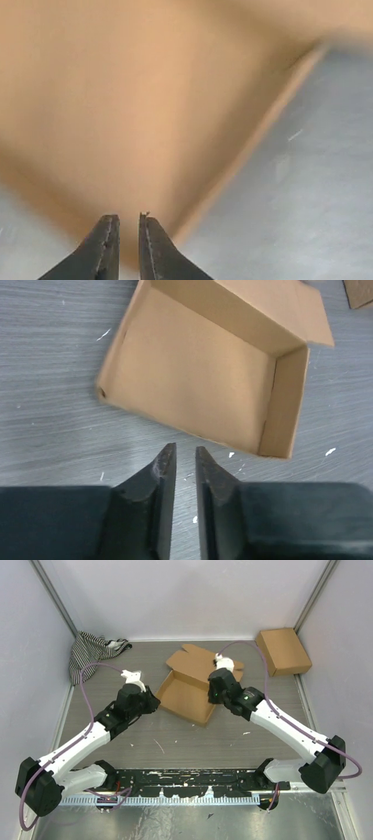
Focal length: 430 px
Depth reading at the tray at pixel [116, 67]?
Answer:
345 mm.
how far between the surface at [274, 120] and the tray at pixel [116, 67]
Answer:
129 mm.
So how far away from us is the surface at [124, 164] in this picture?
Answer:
338 mm.
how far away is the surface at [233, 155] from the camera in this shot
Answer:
335 mm.
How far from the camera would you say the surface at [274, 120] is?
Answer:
337 mm.
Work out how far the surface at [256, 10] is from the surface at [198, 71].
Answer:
60 mm.
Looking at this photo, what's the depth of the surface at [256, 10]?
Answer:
334 mm.
